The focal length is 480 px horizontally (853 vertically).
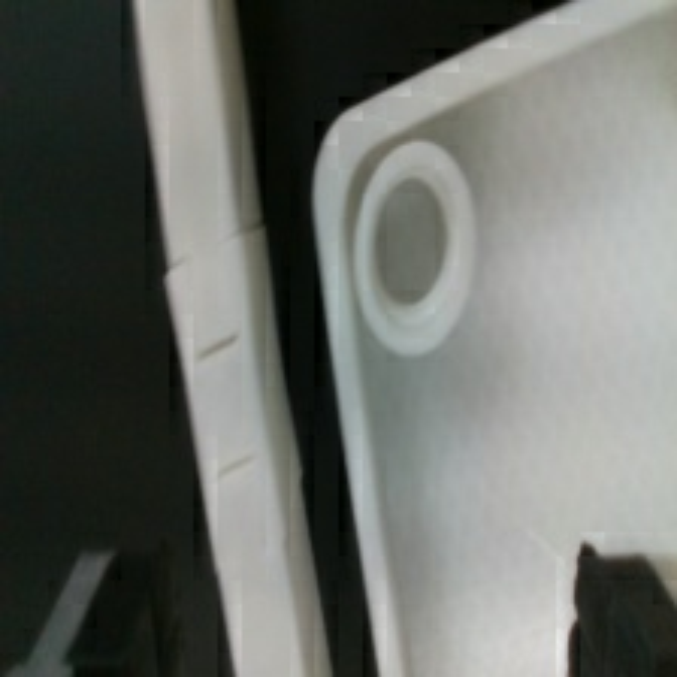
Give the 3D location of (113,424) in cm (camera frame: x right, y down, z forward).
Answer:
(-8.2, 1.8, 17.2)

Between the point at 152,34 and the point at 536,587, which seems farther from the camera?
the point at 536,587

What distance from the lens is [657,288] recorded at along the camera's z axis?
5.99 inches

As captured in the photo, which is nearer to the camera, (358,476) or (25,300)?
(358,476)

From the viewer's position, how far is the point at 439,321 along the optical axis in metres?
0.134

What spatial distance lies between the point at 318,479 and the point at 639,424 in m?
0.106

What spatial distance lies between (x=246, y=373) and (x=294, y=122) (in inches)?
2.03

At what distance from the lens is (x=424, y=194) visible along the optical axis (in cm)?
15.2

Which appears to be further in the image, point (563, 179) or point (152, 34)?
point (563, 179)

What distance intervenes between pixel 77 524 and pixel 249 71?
4.43 inches

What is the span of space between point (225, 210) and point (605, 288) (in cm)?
11.9

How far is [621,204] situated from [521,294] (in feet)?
0.111

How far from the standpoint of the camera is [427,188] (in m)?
0.152

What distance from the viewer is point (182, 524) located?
0.568ft

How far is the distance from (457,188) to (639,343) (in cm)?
7.3

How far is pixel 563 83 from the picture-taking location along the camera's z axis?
5.86 inches

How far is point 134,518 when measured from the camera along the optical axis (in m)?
0.174

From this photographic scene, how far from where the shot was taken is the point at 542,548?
0.162m

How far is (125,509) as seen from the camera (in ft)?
0.572

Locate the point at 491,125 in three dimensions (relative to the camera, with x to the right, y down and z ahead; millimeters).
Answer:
(47, -37, 151)

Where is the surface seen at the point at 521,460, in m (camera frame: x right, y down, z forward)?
(0.059, 0.024, 0.160)
